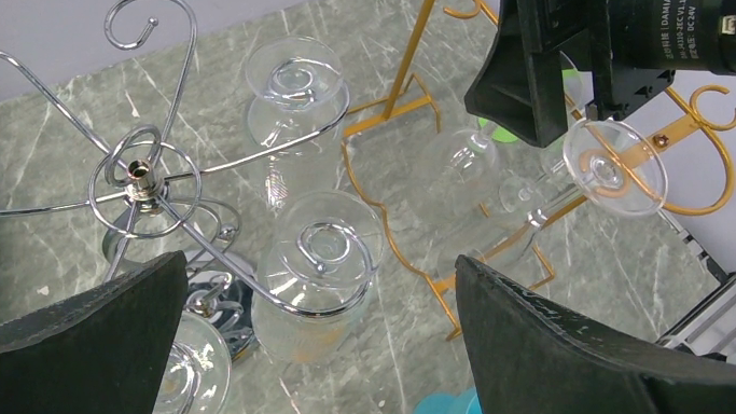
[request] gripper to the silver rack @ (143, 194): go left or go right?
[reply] left
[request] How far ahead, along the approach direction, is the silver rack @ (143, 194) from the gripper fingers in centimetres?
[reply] 7.5
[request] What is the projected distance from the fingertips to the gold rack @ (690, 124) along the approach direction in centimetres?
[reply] 16.6
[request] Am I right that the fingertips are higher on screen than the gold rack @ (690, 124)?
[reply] no
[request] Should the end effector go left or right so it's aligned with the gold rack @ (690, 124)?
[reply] right
